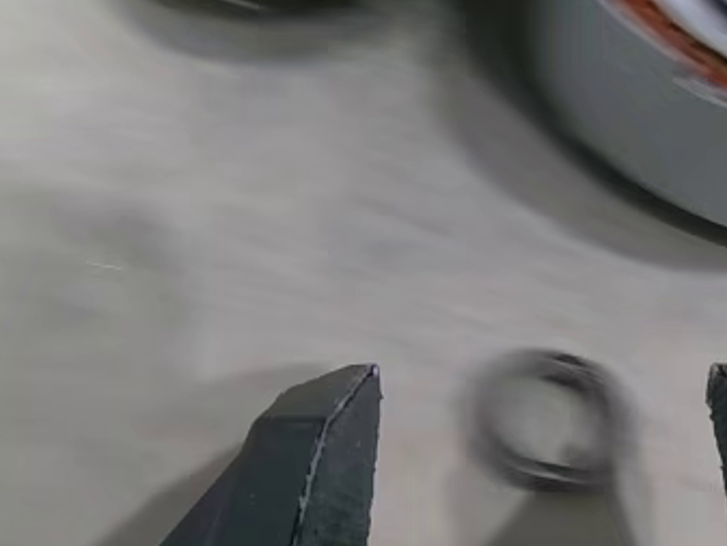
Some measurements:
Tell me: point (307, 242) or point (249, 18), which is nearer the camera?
point (307, 242)
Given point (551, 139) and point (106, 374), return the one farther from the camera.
point (551, 139)
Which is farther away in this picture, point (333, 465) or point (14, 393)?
point (14, 393)
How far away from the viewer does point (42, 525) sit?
approx. 10.4 centimeters
